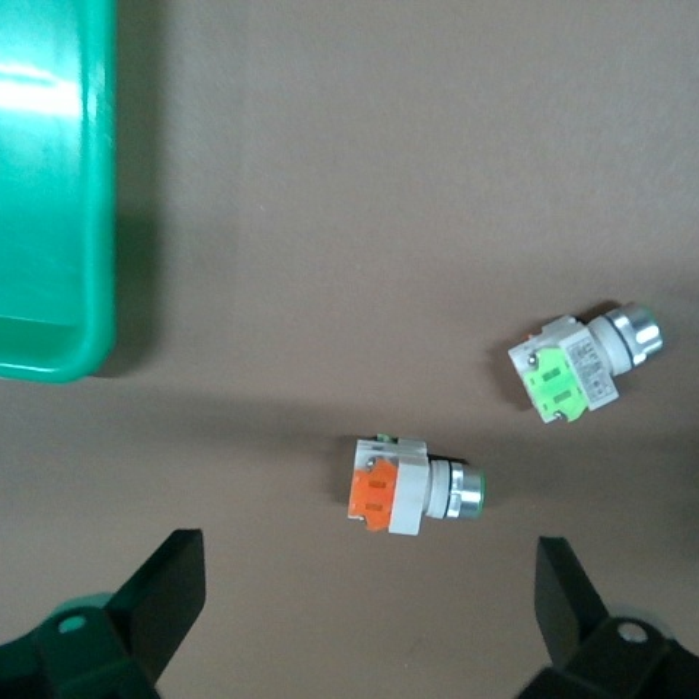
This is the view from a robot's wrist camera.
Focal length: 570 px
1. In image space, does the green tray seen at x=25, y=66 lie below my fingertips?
no
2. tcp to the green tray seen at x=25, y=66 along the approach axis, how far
8.3 cm
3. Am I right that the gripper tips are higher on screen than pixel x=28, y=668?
yes
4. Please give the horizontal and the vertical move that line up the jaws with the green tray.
left by 14.8 cm / up by 17.6 cm
